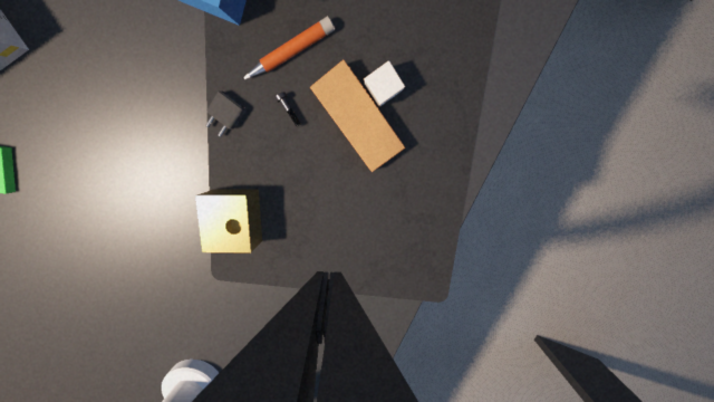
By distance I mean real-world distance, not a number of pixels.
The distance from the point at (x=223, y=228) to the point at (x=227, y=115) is 14.2 cm.
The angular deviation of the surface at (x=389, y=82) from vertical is 90°.
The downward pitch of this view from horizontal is 77°.
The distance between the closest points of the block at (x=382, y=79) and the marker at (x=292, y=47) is 6.9 cm.
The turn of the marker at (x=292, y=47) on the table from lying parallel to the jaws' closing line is 30°.
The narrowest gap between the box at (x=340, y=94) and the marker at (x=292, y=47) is 3.7 cm.
